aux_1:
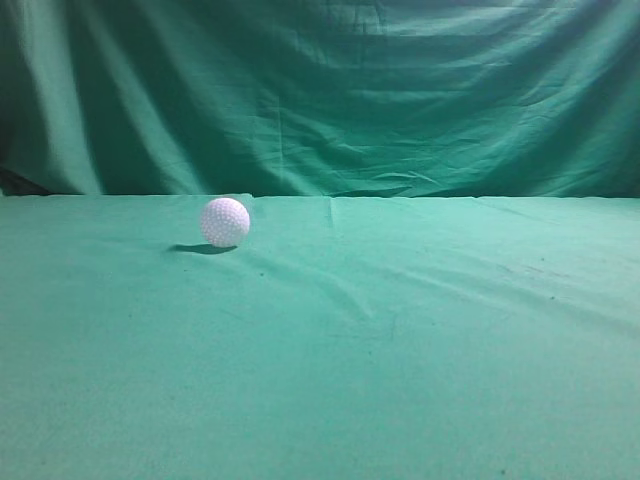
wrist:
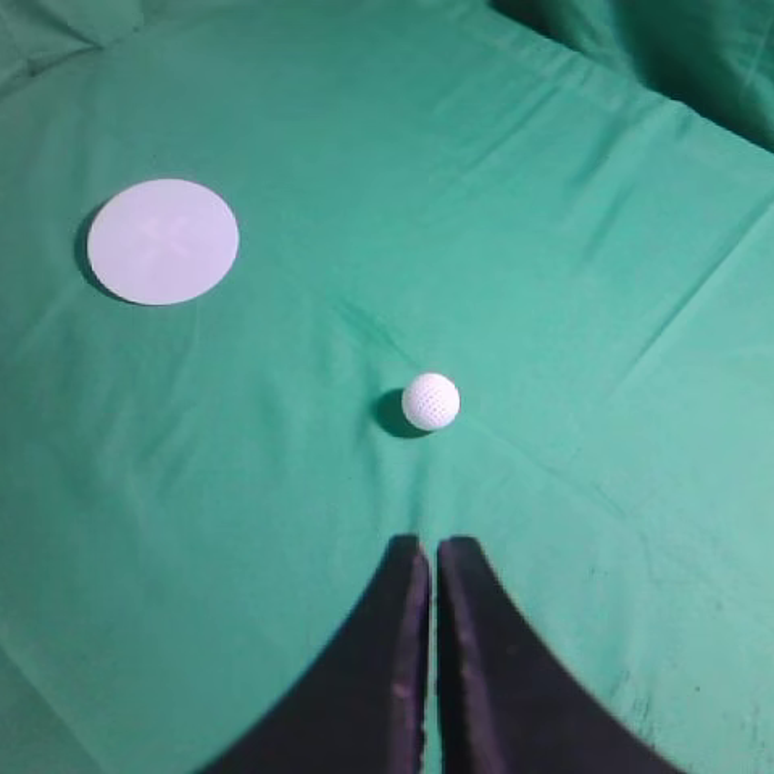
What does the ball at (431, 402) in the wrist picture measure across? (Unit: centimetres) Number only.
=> 4.2
